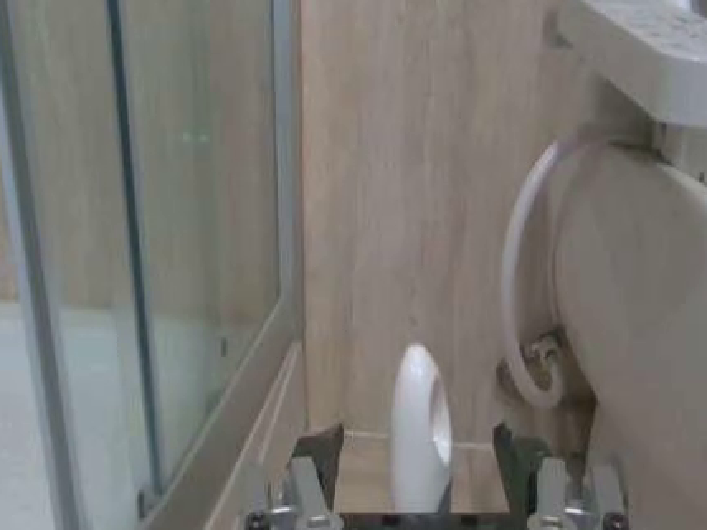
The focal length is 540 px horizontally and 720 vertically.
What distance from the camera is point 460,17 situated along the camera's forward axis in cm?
65.7

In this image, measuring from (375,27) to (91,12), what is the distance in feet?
1.25

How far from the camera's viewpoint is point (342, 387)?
0.74 m

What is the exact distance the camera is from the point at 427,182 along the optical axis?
70.3cm

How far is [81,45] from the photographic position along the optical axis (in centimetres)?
35.6

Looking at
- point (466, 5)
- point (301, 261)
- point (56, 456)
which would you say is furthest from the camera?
point (301, 261)

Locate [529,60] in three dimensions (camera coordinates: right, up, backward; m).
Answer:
(0.221, 0.195, -0.663)

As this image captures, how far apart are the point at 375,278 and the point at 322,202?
104 mm

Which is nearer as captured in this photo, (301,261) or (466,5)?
(466,5)

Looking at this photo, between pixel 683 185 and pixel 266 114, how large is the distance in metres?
0.51

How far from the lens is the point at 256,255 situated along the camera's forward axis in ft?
2.34

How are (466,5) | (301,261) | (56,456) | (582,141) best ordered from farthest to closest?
1. (301,261)
2. (466,5)
3. (582,141)
4. (56,456)

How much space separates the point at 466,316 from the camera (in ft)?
2.47

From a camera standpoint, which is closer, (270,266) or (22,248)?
(22,248)

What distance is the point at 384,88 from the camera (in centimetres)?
68.2

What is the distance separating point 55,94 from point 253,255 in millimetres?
360

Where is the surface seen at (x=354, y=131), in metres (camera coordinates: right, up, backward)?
(0.000, 0.130, -0.694)

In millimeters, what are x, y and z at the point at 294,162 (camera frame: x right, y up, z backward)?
(-77, 100, -707)

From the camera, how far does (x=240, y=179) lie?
2.104 feet

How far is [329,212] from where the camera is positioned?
0.71m

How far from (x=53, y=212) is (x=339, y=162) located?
0.40 m

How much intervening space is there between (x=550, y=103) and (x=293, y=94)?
329mm

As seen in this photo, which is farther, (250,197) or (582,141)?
(250,197)
